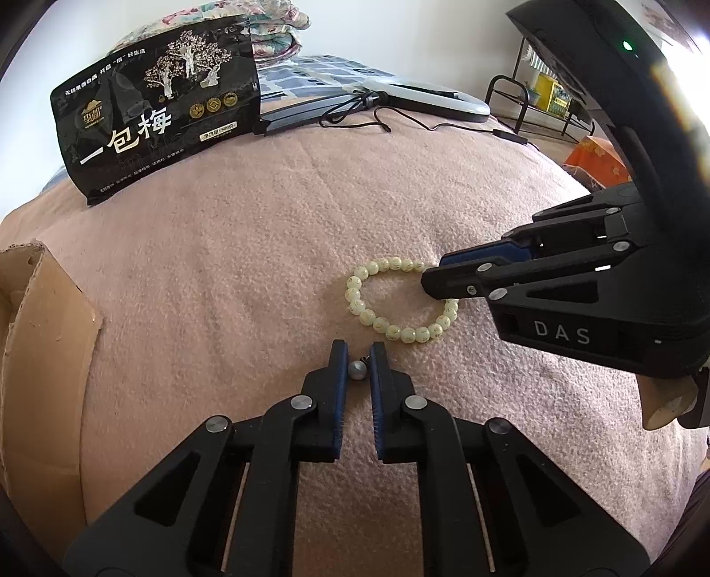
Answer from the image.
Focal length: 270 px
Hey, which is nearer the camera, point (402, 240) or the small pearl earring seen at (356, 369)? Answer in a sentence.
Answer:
Of point (402, 240) and the small pearl earring seen at (356, 369), the one in front from the camera's view is the small pearl earring seen at (356, 369).
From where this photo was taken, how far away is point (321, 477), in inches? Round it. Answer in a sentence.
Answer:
In this image, the depth of point (321, 477) is roughly 3 in.
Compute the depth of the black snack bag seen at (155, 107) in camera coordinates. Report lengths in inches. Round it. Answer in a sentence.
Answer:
Judging by eye, the black snack bag seen at (155, 107) is 7 in from the camera.
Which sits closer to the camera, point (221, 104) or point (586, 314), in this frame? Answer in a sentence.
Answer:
Weighing point (221, 104) against point (586, 314) for camera distance, the nearer is point (586, 314).
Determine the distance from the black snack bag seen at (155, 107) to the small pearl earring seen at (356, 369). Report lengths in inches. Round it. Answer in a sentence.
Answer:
The distance of the black snack bag seen at (155, 107) from the small pearl earring seen at (356, 369) is about 12 in.
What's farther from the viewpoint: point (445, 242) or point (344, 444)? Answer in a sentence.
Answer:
Comparing how far point (445, 242) and point (344, 444) are from the camera, the farther is point (445, 242).
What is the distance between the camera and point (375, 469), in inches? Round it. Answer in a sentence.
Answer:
The estimated depth of point (375, 469) from the camera is 4 in.
